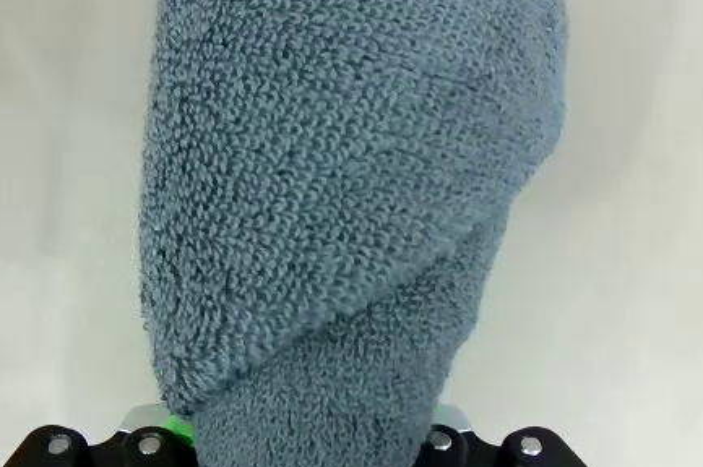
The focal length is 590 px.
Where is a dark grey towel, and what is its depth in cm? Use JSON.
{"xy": [345, 140], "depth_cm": 8.3}
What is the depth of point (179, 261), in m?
0.091
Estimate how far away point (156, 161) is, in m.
0.091
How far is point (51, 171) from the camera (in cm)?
15.9
